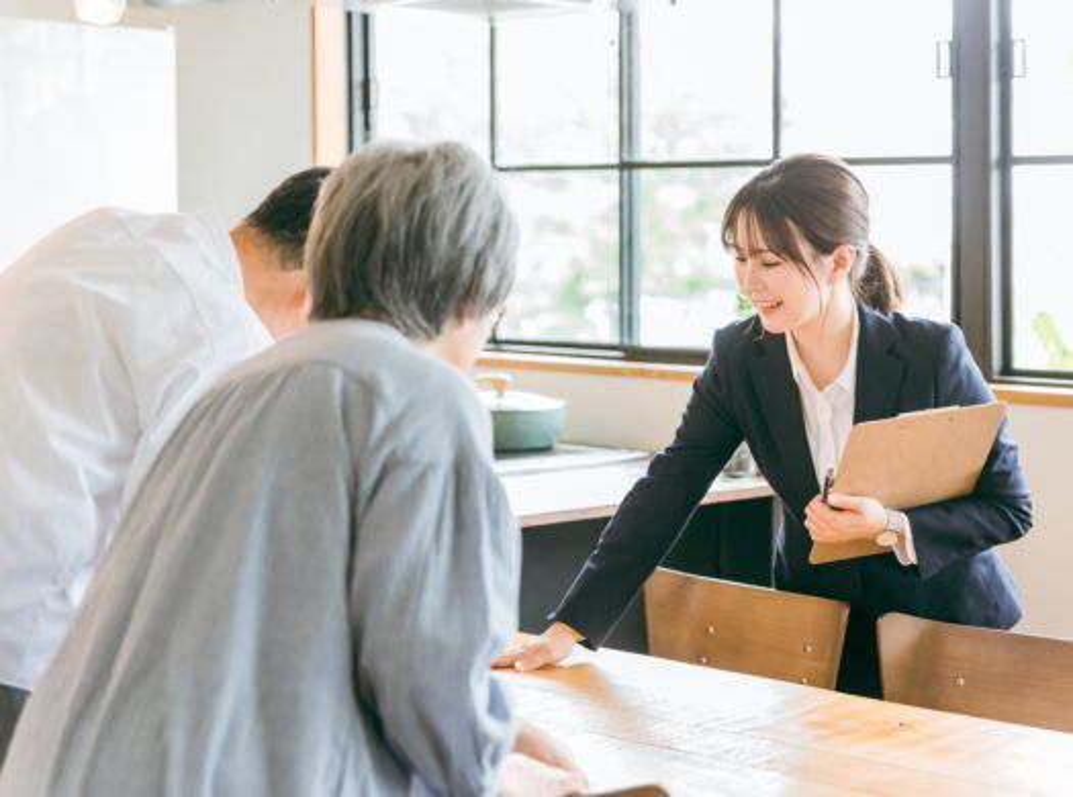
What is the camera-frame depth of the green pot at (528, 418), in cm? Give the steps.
Opposite edges: (483, 403), (565, 403)
Actual size parallel to the image plane ≈ 22.2 cm
Size in pixels = 565 − 483 = 82 px
Focal length ≈ 1500 px
Distance from the camera = focal length × actual size / size in pixels = 1500 × 22.2 / 82 = 406.1 cm
